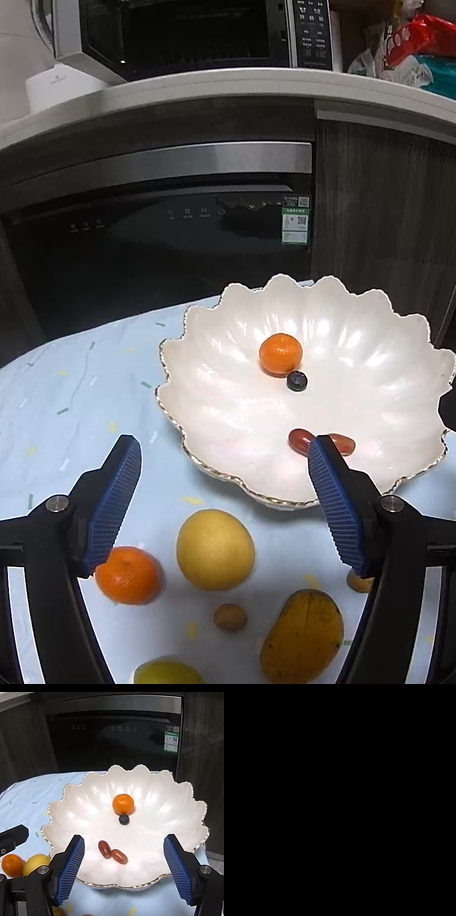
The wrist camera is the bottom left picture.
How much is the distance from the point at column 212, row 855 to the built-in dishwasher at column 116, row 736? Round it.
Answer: Around 27 inches
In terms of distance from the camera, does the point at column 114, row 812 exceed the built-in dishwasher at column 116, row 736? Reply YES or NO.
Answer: NO
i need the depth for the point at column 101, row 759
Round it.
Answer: Around 25 inches
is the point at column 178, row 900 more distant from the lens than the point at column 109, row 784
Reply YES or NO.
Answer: NO
